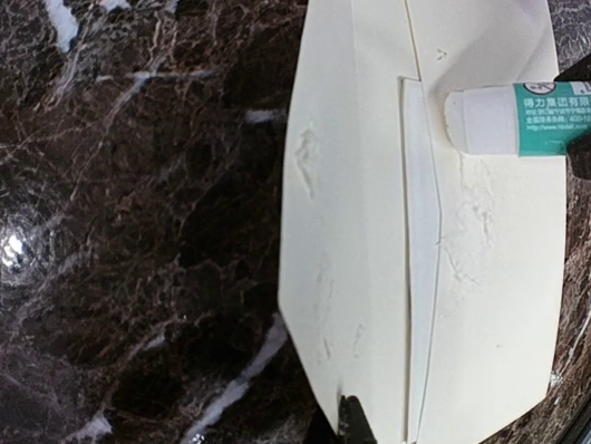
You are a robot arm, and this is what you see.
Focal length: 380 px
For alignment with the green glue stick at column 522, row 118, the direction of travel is right.
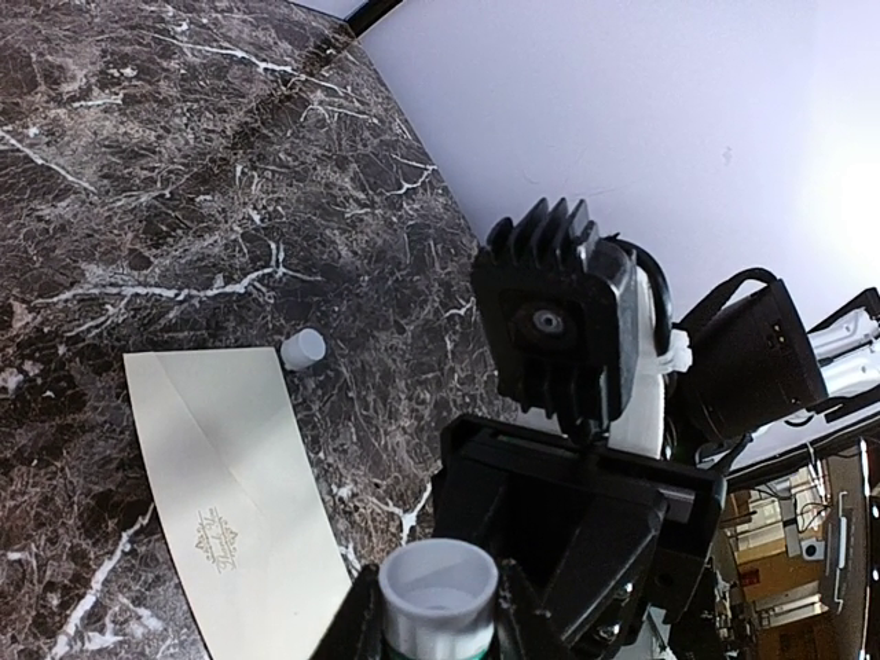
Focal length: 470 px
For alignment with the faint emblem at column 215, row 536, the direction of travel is left.
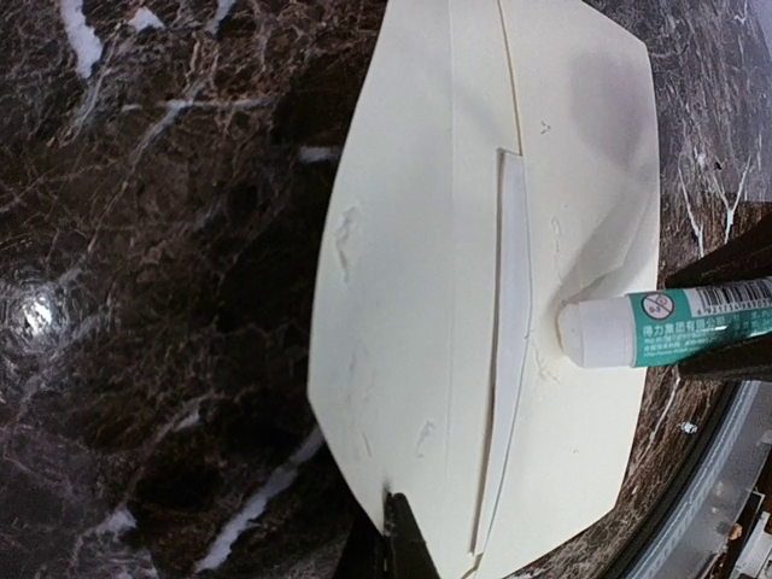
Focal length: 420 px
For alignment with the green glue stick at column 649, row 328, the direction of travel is right.
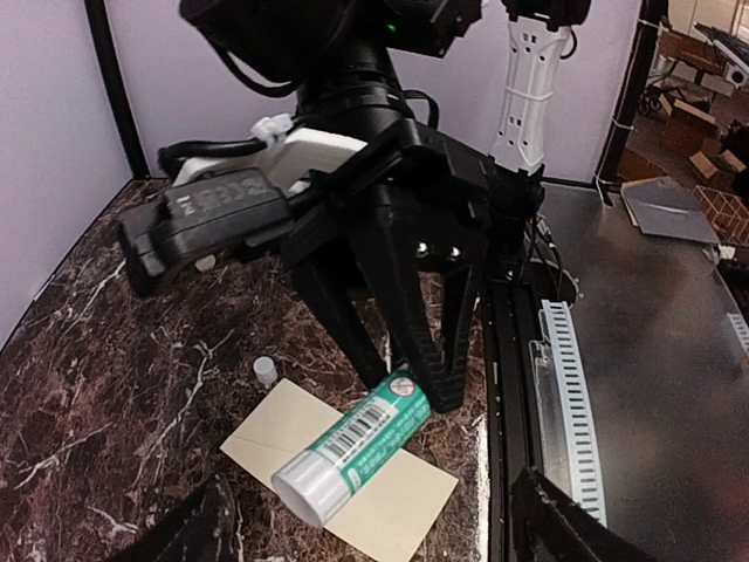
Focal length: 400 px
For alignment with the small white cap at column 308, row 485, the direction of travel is left.
